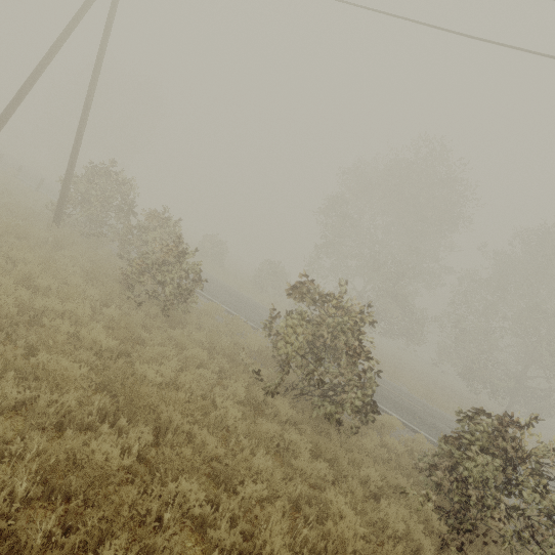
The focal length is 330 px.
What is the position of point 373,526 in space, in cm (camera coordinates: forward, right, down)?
(586, 163, 427)

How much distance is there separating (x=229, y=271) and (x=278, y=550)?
2869 cm

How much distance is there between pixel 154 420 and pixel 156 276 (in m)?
5.85

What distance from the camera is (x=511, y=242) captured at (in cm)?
2617

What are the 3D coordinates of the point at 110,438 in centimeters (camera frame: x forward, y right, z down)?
(431, -218, 209)

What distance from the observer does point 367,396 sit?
27.4ft

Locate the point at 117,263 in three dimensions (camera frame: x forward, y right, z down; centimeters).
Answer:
(1295, -643, -57)

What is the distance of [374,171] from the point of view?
31142 millimetres

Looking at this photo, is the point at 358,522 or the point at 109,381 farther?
the point at 109,381

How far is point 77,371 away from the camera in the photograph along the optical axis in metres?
4.95

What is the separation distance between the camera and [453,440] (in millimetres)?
7198

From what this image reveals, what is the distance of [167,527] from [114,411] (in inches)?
72.2

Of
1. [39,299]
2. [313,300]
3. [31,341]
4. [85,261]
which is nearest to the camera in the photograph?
[31,341]

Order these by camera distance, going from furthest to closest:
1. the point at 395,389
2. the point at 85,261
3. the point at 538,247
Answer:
the point at 538,247 → the point at 395,389 → the point at 85,261

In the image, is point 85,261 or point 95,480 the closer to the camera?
point 95,480

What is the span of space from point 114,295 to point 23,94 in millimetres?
7751

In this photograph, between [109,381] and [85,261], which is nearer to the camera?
[109,381]

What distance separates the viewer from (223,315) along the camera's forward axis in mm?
14333

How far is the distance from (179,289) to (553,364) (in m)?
27.0

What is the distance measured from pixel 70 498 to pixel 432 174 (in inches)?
1117

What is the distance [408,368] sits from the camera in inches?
1192
